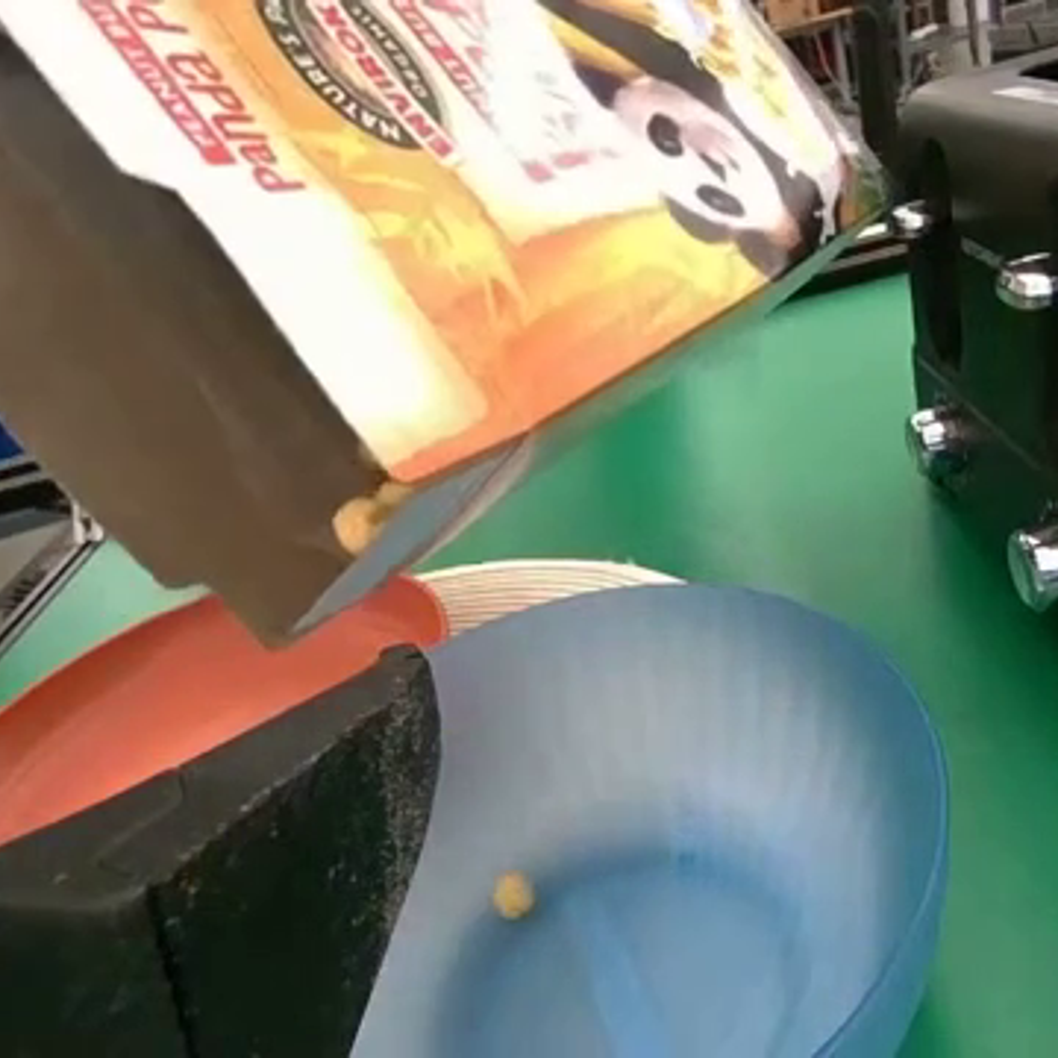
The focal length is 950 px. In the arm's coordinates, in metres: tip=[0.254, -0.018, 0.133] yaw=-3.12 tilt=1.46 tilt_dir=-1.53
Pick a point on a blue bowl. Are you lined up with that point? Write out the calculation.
Blue bowl: pixel (671, 809)
Going straight down, the gripper lands: below the image
Offset right in the image ≈ -0.037 m
Offset up in the image ≈ 0.119 m
Image right, in the arm's axes = (cos(yaw), sin(yaw)) = (cos(-3.12), sin(-3.12)) = (-1.000, -0.022)
Image up, in the arm's axes = (-sin(yaw), cos(yaw)) = (0.022, -1.000)
Move = offset right × image right + offset up × image up = -0.037 × (-1.000, -0.022) + 0.119 × (0.022, -1.000) = (0.040, -0.118) m
New position = tip + move = (0.254, -0.018) + (0.040, -0.118) = (0.294, -0.136) m
Distance to move = √(0.040² + (-0.118)²) = 0.125 m
Lined up (within 0.02 m)? 0.125 ≥ 0.02, so no
